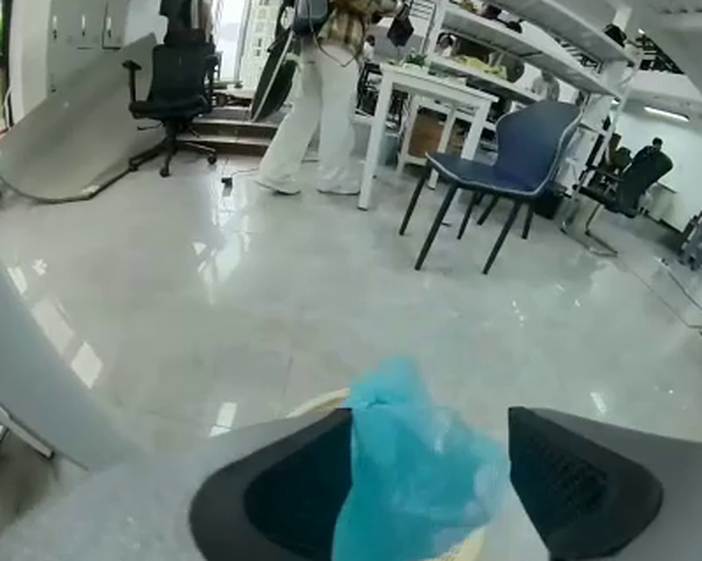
The camera depth at point (263, 412) is 0.58 metres.
From the viewpoint of this photo, point (463, 350) is 0.75 metres away.
Weighing point (438, 194) against point (526, 264) for camera distance, the nearer is point (526, 264).
Point (319, 225) appears at a camera distance of 1.30 metres.
From the viewpoint of this photo, point (488, 90) is 2.08 metres away.
